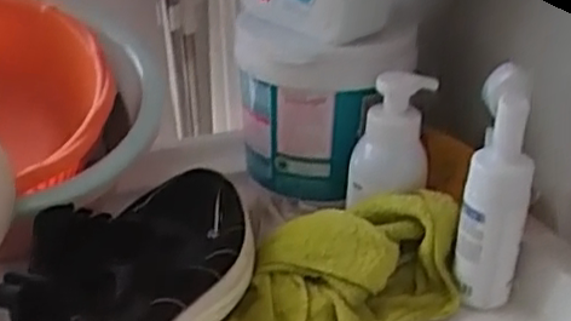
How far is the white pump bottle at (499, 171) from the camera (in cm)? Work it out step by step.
Endpoints: (519, 65), (475, 308)
True span ≈ 19.2 cm
Apparent span = sqrt((519 - 475)^2 + (308 - 65)^2) = 247 px
Focal length ≈ 800 px
Distance from the camera = focal length * true span / apparent span = 800 * 19.2 / 247 = 62.2 cm
